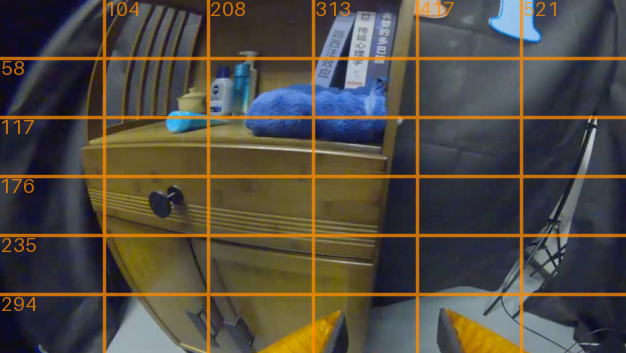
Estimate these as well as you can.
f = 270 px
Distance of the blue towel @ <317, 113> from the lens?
11.3 inches
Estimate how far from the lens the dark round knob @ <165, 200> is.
12.0 inches
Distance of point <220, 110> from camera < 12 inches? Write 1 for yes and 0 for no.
0
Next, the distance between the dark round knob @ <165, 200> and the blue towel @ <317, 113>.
8.6 inches
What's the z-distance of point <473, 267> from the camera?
32.5 inches
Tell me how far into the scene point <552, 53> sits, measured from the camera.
17.9 inches
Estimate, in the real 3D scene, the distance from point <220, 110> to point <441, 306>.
41.5 inches
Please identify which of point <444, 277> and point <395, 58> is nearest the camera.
point <395, 58>
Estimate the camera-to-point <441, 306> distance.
33.1 inches
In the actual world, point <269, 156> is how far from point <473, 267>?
36.1 inches
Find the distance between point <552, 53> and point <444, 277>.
37.3 inches
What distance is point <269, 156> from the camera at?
11.9 inches
